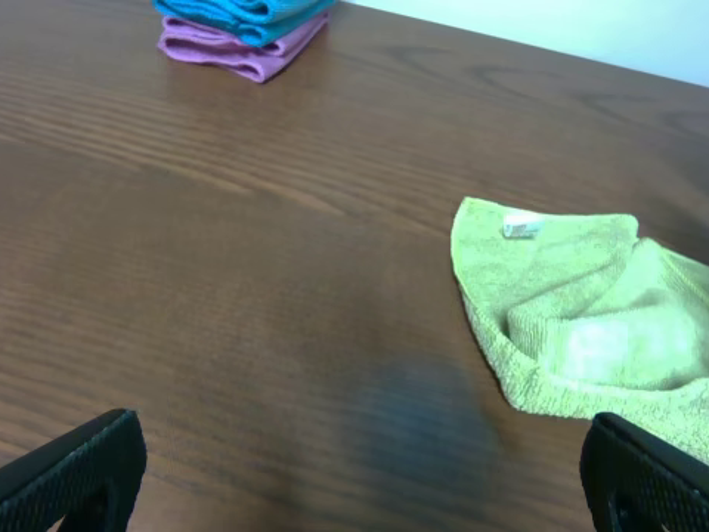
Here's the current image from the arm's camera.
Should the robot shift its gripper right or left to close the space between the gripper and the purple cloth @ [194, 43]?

Left

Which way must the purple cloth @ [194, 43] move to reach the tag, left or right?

Right

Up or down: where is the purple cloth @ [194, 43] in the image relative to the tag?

Up

